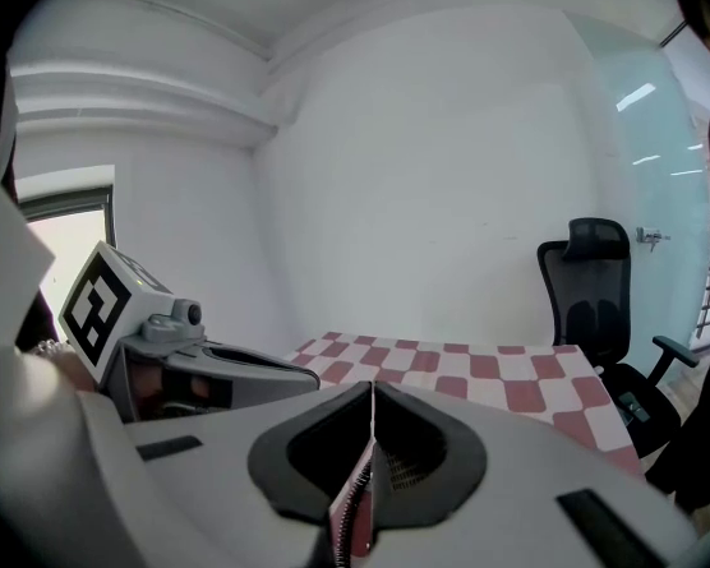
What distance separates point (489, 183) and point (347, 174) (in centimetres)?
76.4

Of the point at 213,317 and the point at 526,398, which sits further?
the point at 213,317

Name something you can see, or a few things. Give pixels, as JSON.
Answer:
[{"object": "desk telephone", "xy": [353, 520]}]

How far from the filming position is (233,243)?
4.173ft

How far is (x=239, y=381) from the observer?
105 mm

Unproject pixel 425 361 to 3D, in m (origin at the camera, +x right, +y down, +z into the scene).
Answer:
(0.170, 0.190, 0.430)

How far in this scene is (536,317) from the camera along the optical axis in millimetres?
744

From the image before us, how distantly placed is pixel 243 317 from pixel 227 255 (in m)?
0.449

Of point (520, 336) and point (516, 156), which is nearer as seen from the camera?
point (516, 156)

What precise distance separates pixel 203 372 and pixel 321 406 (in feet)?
0.267

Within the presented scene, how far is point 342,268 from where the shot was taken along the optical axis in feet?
4.028

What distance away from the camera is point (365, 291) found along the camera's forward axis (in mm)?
1194

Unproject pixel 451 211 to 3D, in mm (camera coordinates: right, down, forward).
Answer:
(472, -364, 852)

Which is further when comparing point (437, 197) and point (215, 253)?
point (215, 253)

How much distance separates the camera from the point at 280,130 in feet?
3.869

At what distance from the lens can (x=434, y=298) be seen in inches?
39.38

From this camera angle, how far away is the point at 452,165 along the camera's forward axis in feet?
2.579

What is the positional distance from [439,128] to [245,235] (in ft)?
4.735
